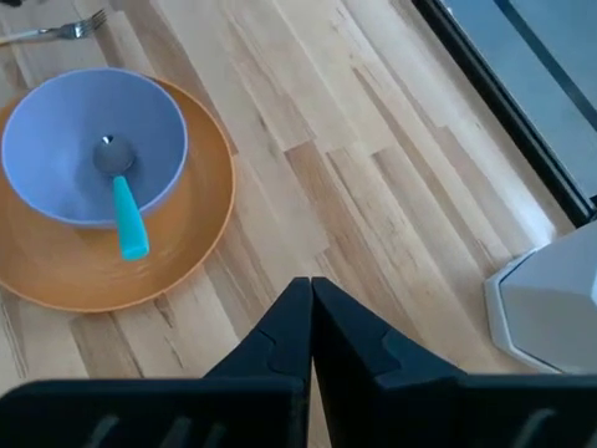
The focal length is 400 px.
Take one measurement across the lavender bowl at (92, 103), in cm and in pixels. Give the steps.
True size ≈ 14.8 cm
Edges: (1, 148), (187, 148)
Size in pixels = 187 - 1 = 186 px
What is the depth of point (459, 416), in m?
0.04
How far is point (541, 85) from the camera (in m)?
1.86
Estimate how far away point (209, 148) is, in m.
0.42
